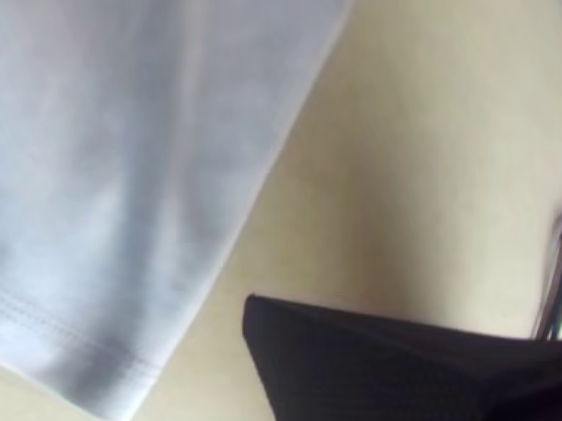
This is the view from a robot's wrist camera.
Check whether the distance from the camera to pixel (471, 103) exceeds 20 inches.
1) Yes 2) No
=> 2)
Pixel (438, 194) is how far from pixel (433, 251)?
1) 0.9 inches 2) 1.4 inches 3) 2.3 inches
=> 1)
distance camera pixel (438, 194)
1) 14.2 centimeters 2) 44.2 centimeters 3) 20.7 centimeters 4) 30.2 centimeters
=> 3)
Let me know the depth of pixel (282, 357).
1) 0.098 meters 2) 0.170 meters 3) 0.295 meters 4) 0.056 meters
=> 1)
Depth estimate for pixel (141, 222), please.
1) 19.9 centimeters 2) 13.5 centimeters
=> 2)
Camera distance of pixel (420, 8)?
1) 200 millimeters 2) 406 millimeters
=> 1)
